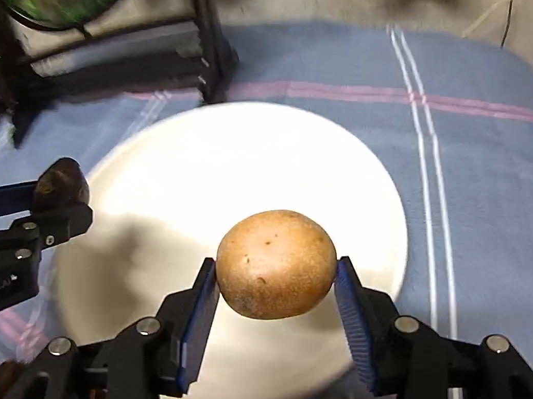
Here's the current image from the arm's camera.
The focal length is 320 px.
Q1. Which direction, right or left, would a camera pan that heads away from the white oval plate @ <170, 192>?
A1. right

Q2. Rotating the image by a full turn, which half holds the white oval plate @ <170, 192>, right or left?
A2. left

